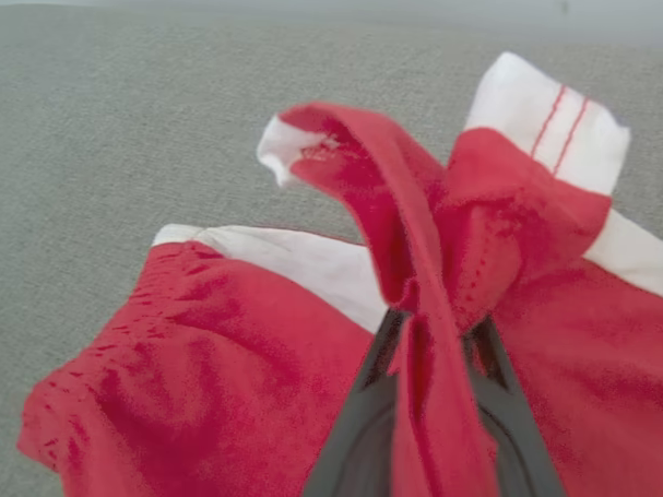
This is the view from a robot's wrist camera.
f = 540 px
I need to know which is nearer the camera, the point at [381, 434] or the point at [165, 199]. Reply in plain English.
Pretty sure it's the point at [381, 434].
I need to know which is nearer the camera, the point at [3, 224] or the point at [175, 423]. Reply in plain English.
Pretty sure it's the point at [175, 423].
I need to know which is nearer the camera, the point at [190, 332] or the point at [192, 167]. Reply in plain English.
Pretty sure it's the point at [190, 332].
